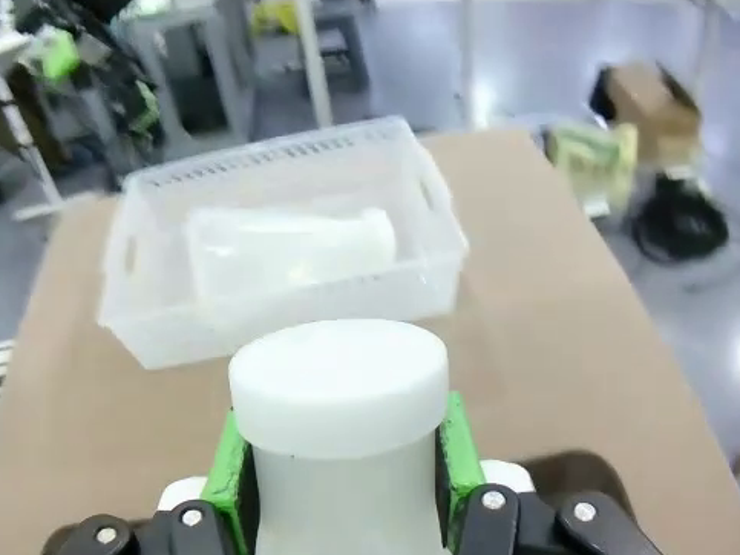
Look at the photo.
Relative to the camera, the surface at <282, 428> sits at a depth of 11 cm.
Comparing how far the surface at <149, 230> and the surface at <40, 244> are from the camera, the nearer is the surface at <149, 230>.
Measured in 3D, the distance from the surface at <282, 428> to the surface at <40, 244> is 230 cm.
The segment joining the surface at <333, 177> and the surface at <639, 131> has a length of 153 cm.
